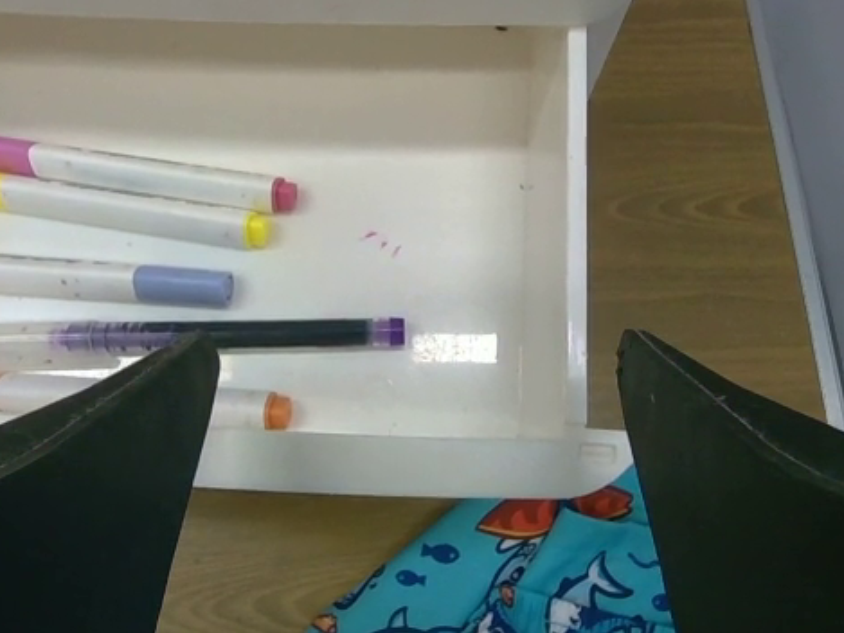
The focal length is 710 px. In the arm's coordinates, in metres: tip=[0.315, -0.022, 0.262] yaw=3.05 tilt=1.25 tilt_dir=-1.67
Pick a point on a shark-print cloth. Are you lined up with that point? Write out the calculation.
Shark-print cloth: pixel (515, 592)
Going straight down, the gripper lands at: (414, 416)
Error right in the image: about 0.050 m
Error up in the image: about -0.065 m
Image right, in the arm's axes = (cos(yaw), sin(yaw)) = (cos(3.05), sin(3.05)) = (-0.996, 0.091)
Image up, in the arm's axes = (-sin(yaw), cos(yaw)) = (-0.091, -0.996)
Move = error right * image right + error up * image up = 0.050 * (-0.996, 0.091) + (-0.065) * (-0.091, -0.996) = (-0.044, 0.069) m
Target = tip + move = (0.315, -0.022) + (-0.044, 0.069) = (0.271, 0.047) m
Distance to move = sqrt((-0.044)^2 + 0.069^2) = 0.082 m
Lined up (within 0.02 m)? 0.082 >= 0.02, so no
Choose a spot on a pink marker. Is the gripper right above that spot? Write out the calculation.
Pink marker: pixel (96, 169)
Going straight down, the gripper lands at: (414, 416)
Error right in the image: about -0.110 m
Error up in the image: about 0.081 m
Image right, in the arm's axes = (cos(yaw), sin(yaw)) = (cos(3.05), sin(3.05)) = (-0.996, 0.091)
Image up, in the arm's axes = (-sin(yaw), cos(yaw)) = (-0.091, -0.996)
Move = error right * image right + error up * image up = -0.110 * (-0.996, 0.091) + 0.081 * (-0.091, -0.996) = (0.102, -0.091) m
Target = tip + move = (0.315, -0.022) + (0.102, -0.091) = (0.417, -0.113) m
Distance to move = sqrt(0.102^2 + (-0.091)^2) = 0.137 m
Lined up (within 0.02 m)? 0.137 >= 0.02, so no
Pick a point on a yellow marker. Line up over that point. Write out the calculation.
Yellow marker: pixel (139, 214)
Going straight down, the gripper lands at: (414, 416)
Error right in the image: about -0.094 m
Error up in the image: about 0.065 m
Image right, in the arm's axes = (cos(yaw), sin(yaw)) = (cos(3.05), sin(3.05)) = (-0.996, 0.091)
Image up, in the arm's axes = (-sin(yaw), cos(yaw)) = (-0.091, -0.996)
Move = error right * image right + error up * image up = -0.094 * (-0.996, 0.091) + 0.065 * (-0.091, -0.996) = (0.088, -0.073) m
Target = tip + move = (0.315, -0.022) + (0.088, -0.073) = (0.403, -0.095) m
Distance to move = sqrt(0.088^2 + (-0.073)^2) = 0.114 m
Lined up already (within 0.02 m)? 0.114 >= 0.02, so no
